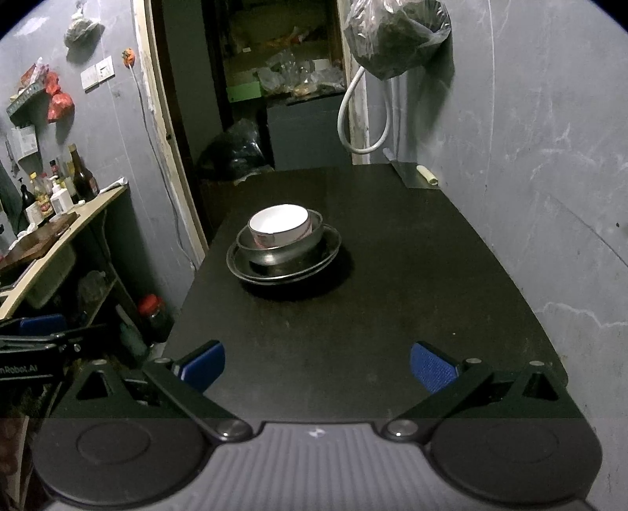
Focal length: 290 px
In this picture, how far from the camera is the point at x=75, y=223? Reply in plain English.
Answer: From the viewpoint of this photo, the point at x=75, y=223 is 74.7 cm away.
The point at x=537, y=170 is how far from the camera? Reply in plain English.
Answer: The point at x=537, y=170 appears at a camera distance of 27.0 cm.
I want to know how far the point at x=184, y=325 is from the point at x=550, y=201. Reply in plain English.
Answer: The point at x=184, y=325 and the point at x=550, y=201 sit about 48.8 cm from each other.
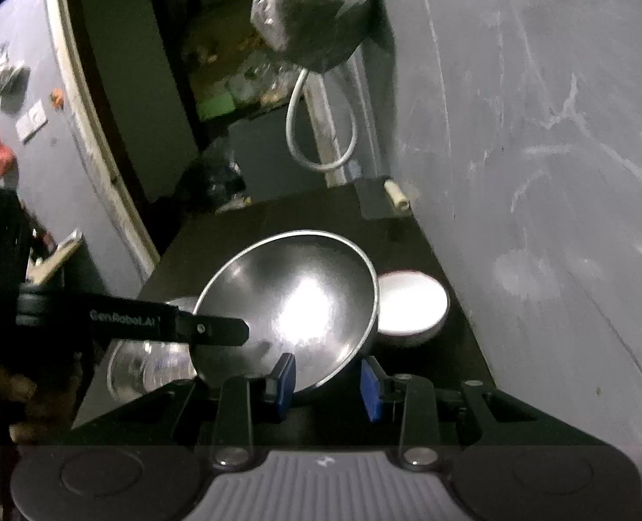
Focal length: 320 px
In this picture, how far from the camera is the point at x=581, y=185? Reply in plain English.
Answer: From the viewpoint of this photo, the point at x=581, y=185 is 10.2 cm away.
The point at x=598, y=312 is how far from the camera? Reply in plain English.
Answer: The point at x=598, y=312 appears at a camera distance of 10.0 cm.
I want to know how far the point at x=104, y=371 is from the point at x=598, y=312. Reply in plain English.
Answer: The point at x=104, y=371 and the point at x=598, y=312 sit about 51.0 cm from each other.
